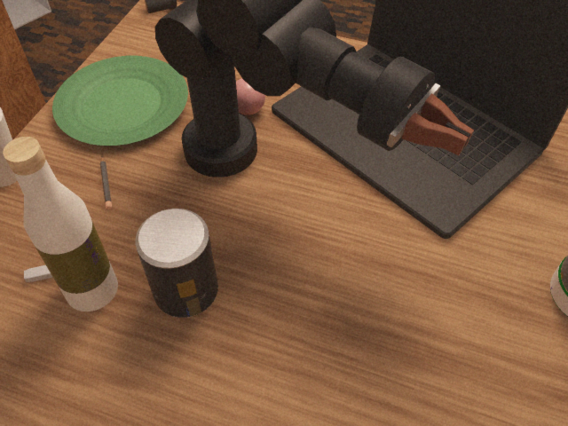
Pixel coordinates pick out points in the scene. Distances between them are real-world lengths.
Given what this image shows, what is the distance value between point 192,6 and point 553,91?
1.508 ft

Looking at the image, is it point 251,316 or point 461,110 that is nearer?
point 251,316

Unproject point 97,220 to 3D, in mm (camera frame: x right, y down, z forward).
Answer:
(-235, 9, 755)

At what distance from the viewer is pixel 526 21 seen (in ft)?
2.433

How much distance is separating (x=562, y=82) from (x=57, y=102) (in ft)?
2.250

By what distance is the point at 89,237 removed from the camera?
600 mm

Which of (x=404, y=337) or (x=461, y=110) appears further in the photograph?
(x=461, y=110)

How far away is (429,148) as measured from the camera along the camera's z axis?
81.0 cm

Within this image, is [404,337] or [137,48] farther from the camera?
[137,48]

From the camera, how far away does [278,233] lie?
2.430ft

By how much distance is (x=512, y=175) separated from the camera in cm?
78.1

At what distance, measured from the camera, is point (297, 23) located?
585 millimetres

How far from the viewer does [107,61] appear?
92.8 cm

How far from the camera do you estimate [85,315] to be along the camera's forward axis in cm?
67.3

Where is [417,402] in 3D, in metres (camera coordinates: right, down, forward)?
(0.136, 0.192, 0.609)

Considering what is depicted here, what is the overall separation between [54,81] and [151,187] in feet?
4.864

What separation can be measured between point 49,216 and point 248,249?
0.814 feet
